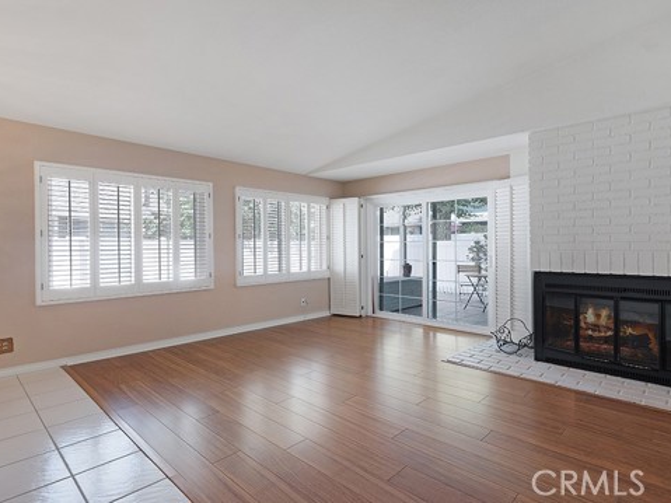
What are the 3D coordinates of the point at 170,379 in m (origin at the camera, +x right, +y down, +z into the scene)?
(-1.47, 1.13, 3.23)

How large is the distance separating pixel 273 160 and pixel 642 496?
463cm

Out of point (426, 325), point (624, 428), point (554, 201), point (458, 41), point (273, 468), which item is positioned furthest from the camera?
point (426, 325)

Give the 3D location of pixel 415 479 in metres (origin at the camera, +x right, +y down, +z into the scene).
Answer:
(0.40, 1.14, 1.87)

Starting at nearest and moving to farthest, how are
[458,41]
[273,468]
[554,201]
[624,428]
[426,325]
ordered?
[273,468] < [624,428] < [458,41] < [554,201] < [426,325]

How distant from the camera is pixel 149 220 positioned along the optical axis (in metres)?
4.14

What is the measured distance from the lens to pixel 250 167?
5.13 meters

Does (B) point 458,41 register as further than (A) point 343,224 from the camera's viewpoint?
No

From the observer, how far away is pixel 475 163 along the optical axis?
493 centimetres

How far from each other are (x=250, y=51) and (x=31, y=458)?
9.86 feet

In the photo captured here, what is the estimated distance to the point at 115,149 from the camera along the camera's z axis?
12.8 feet

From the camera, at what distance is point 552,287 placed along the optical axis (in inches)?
145

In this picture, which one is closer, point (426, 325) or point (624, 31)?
point (624, 31)

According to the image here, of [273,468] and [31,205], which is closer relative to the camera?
[273,468]

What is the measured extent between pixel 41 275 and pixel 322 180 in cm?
406

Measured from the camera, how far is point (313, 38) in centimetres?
280

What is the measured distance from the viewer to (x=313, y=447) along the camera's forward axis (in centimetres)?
215

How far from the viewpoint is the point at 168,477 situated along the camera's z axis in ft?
6.16

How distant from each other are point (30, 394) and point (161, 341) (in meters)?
1.44

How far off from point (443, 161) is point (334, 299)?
2.78 m

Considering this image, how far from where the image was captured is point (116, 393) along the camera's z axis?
9.54 ft

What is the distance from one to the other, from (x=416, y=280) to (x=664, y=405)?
3209 mm

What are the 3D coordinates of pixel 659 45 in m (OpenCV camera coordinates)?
(2.60, -1.66, 3.08)
